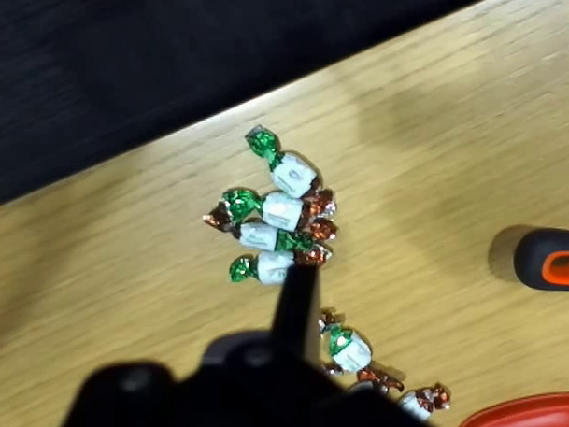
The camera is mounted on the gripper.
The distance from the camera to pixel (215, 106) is 115.9 centimetres.
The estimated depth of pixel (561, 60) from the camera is 37.9 centimetres.
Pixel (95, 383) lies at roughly 11.1 centimetres from the camera.
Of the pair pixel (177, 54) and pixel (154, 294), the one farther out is pixel (177, 54).
